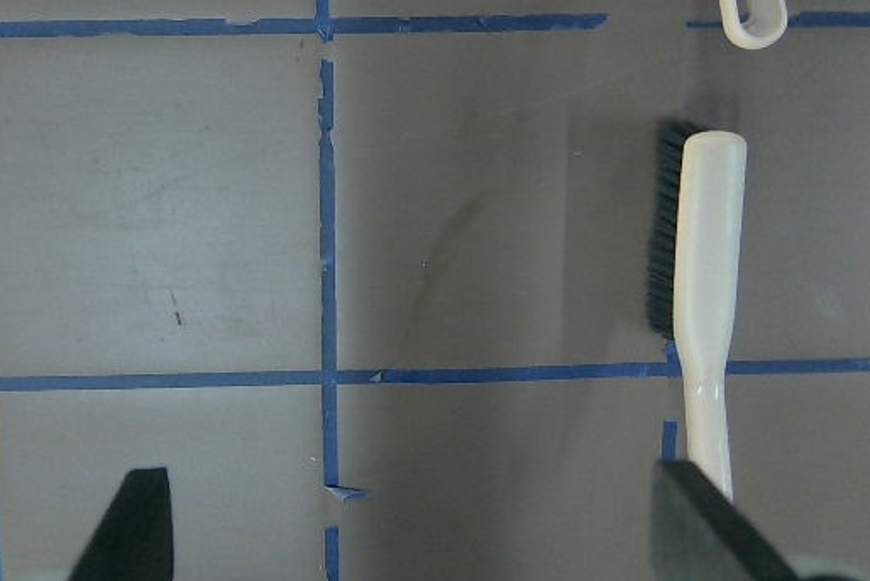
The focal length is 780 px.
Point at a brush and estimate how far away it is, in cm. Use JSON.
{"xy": [699, 161], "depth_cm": 49.4}
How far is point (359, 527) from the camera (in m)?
0.563
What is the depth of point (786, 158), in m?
0.530
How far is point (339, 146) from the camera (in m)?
0.522
